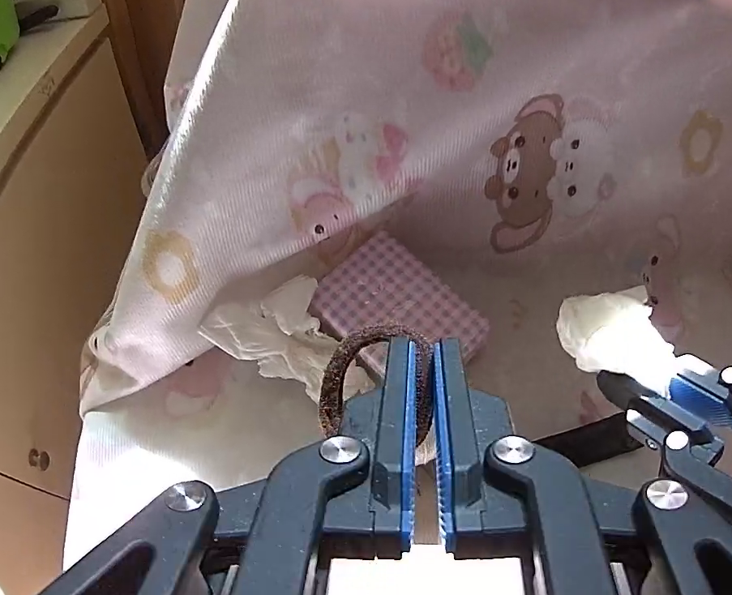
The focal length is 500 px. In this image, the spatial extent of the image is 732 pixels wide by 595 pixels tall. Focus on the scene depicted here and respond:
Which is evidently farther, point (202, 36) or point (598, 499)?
point (202, 36)

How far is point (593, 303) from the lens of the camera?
0.185 m

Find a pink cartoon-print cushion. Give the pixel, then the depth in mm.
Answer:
[544, 48], 170 mm

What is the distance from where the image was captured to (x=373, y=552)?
2.94 inches

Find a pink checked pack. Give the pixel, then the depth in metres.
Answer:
[402, 303], 0.228 metres

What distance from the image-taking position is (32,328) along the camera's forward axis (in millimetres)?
379

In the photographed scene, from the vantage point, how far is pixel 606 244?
257mm

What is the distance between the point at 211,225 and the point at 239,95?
5.4 cm

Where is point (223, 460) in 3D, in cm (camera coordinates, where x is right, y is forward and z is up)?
(-6.7, 21.9, -7.7)

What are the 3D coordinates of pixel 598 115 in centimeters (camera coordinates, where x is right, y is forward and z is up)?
(10.6, 19.8, 8.1)

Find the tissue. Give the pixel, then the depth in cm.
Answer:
(617, 331), 17.4 cm

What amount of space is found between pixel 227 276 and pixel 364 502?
0.156 m

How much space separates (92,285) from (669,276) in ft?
1.742

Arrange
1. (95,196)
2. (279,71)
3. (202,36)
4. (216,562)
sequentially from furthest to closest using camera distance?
1. (95,196)
2. (202,36)
3. (279,71)
4. (216,562)

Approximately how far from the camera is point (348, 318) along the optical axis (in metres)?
0.226

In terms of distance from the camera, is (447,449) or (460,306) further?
(460,306)

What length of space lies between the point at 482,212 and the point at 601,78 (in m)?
0.092

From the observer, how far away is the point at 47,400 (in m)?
0.401

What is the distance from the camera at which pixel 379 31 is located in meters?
0.166

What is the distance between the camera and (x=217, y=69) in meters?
0.163

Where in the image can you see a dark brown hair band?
[335,384]
